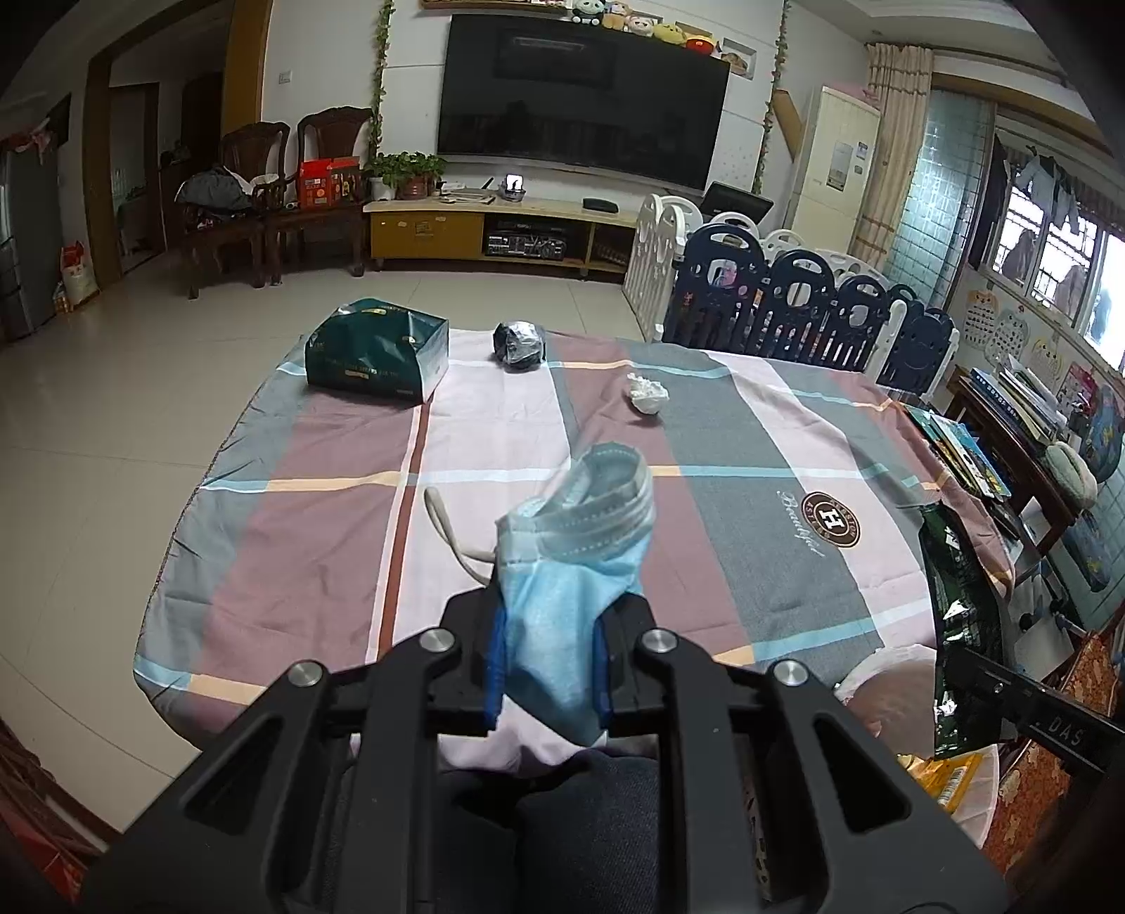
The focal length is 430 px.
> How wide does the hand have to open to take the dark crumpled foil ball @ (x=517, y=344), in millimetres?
67 millimetres
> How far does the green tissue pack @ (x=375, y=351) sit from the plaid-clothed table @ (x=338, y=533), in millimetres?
214 millimetres
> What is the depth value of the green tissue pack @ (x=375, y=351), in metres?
0.440 metres
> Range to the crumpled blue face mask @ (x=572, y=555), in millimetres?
100 millimetres
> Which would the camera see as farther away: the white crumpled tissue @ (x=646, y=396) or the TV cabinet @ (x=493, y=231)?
the TV cabinet
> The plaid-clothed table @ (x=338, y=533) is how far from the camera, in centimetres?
32.1 centimetres
